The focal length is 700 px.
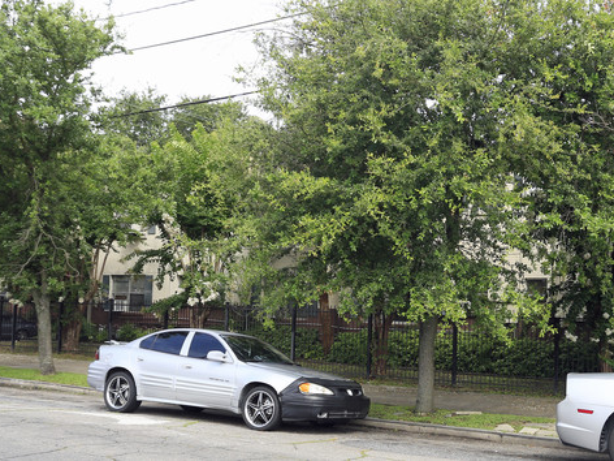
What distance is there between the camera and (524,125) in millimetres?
10279

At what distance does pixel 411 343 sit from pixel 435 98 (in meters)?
9.80

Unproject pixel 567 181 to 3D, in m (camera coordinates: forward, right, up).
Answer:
(11.47, 4.27, 0.80)

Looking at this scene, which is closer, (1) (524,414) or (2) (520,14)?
(2) (520,14)

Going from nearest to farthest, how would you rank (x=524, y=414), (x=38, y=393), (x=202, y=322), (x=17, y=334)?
(x=524, y=414)
(x=38, y=393)
(x=202, y=322)
(x=17, y=334)

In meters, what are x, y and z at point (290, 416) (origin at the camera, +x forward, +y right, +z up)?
(10.31, -0.24, -2.74)

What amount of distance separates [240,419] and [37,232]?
843 centimetres

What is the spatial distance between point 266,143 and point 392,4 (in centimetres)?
325

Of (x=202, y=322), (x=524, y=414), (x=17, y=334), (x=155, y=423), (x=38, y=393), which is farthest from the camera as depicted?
(x=17, y=334)

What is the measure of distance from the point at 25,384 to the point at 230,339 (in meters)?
7.45

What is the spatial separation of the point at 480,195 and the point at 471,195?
5.4 inches

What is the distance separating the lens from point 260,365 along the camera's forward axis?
35.9 feet

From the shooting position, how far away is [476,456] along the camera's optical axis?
30.4 ft

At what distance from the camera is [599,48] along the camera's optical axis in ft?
36.4

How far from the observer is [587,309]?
15.1m

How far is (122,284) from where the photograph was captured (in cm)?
3674

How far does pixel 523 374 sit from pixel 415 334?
10.3ft

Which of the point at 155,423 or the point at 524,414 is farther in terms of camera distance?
the point at 524,414

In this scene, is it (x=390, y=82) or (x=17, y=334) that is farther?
(x=17, y=334)

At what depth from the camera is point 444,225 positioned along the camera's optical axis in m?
11.8

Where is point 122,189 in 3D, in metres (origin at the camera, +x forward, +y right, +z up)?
(18.24, -4.83, 1.07)

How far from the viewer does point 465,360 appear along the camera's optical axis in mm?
17922

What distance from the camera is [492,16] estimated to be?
11.6m
